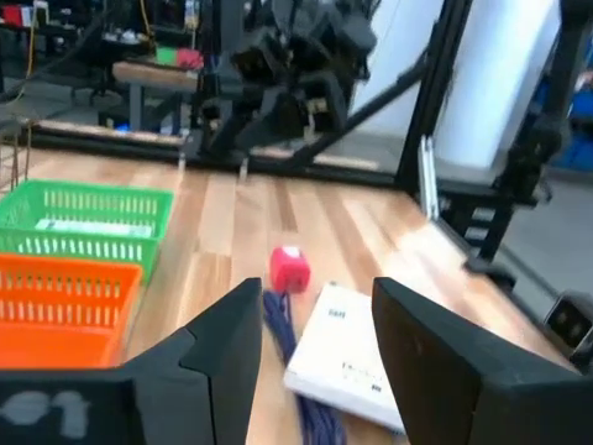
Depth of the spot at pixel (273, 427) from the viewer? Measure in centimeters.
26.5 cm.
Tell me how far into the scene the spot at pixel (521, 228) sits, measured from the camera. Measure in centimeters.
345.0 cm.
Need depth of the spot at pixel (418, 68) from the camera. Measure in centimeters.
69.0 cm.
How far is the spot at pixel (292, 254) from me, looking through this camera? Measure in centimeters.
41.2 cm.
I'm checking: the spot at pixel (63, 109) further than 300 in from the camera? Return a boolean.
False
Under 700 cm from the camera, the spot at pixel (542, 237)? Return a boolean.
True
